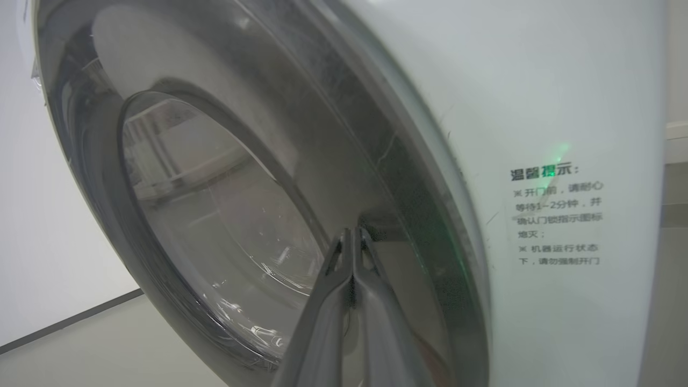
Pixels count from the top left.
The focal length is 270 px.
depth reading for pixel x=638, y=228 = 7.0cm
pixel x=638, y=230 z distance from camera = 6.9cm
